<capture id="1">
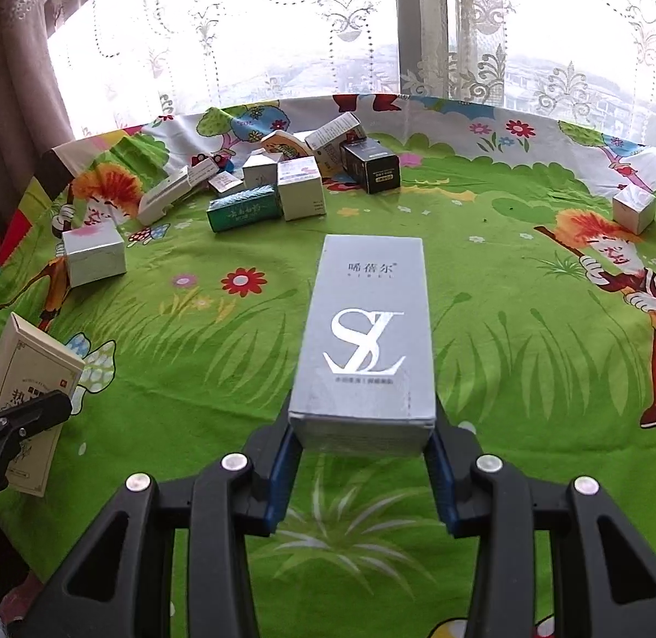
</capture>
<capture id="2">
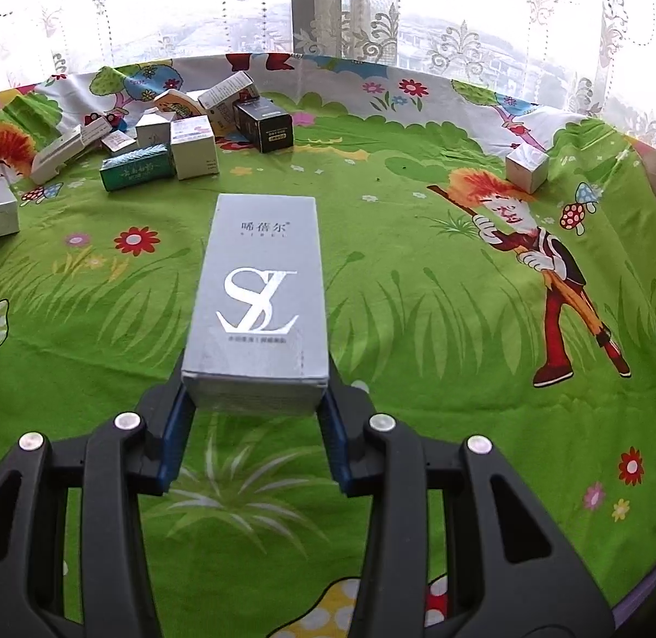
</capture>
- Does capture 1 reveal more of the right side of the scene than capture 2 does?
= no
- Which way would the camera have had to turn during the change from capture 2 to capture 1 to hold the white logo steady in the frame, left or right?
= right
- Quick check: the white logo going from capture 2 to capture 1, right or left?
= right
